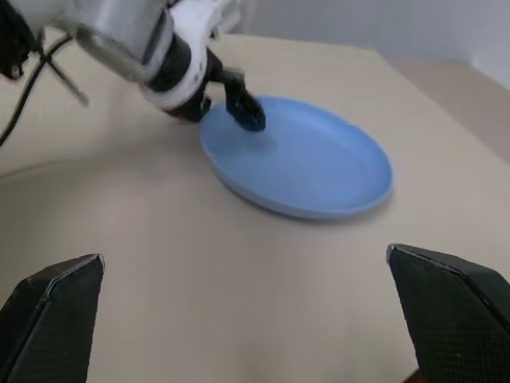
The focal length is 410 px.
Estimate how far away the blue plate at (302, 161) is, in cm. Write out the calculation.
Actual size ≈ 18.4 cm
Edge pixels: (202, 128), (389, 190)
Size in pixels = √((389 − 202)² + (190 − 128)²) = 197 px
Distance from the camera = focal length × actual size / size in pixels = 410 × 18.4 / 197 = 38.3 cm
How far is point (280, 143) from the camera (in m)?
0.427
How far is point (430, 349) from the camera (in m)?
0.084
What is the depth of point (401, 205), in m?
0.390
